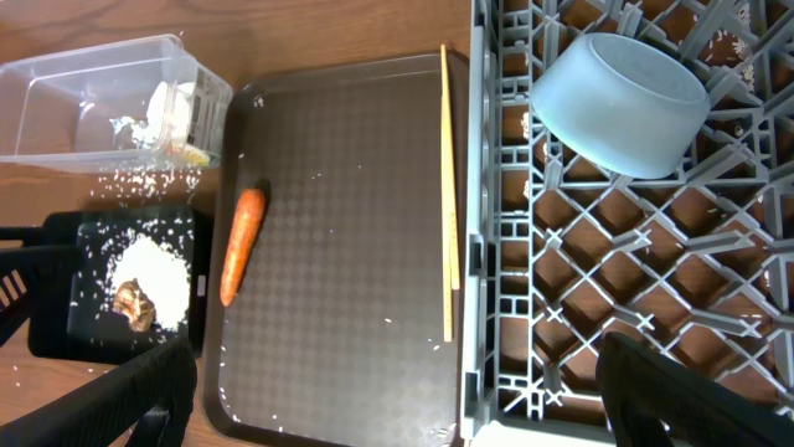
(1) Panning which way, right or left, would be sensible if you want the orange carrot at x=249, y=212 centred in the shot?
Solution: left
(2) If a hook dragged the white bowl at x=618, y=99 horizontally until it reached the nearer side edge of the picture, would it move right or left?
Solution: right
